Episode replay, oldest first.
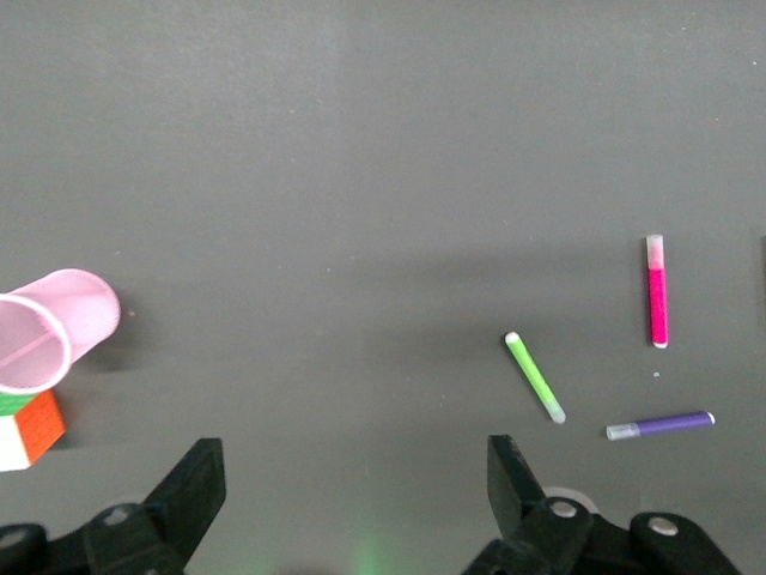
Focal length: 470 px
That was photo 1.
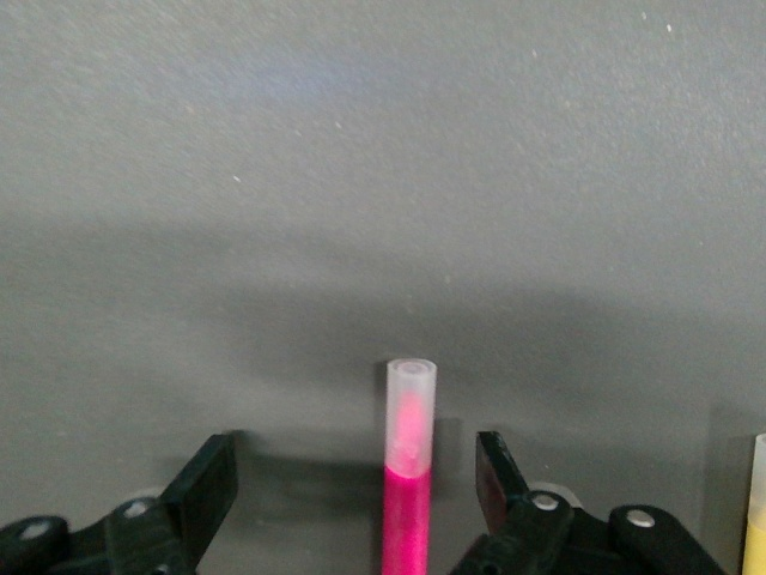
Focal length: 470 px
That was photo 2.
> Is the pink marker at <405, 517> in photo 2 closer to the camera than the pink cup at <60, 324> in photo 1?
yes
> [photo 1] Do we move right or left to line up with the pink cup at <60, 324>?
left
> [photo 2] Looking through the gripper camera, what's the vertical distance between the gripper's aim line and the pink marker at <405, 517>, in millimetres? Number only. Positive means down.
10
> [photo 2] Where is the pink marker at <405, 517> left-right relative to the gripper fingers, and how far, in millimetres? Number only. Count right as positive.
17
